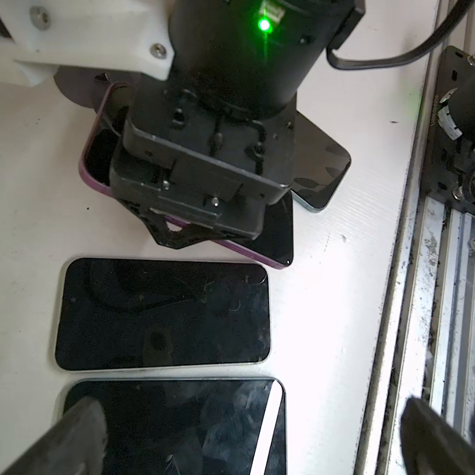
1. Depth of the dark phone seen at (146, 313) from the viewer (inches)?
9.3 in
2. How far from the camera would you say the purple phone seen at (270, 248) is (inches)?
9.0 in
3. Report the longest visible dimension of the dark phone seen at (146, 313). Use inches.
5.7 in
4. Between the dark phone seen at (146, 313) and the purple phone seen at (270, 248), what's the distance (inches)?
3.8 in
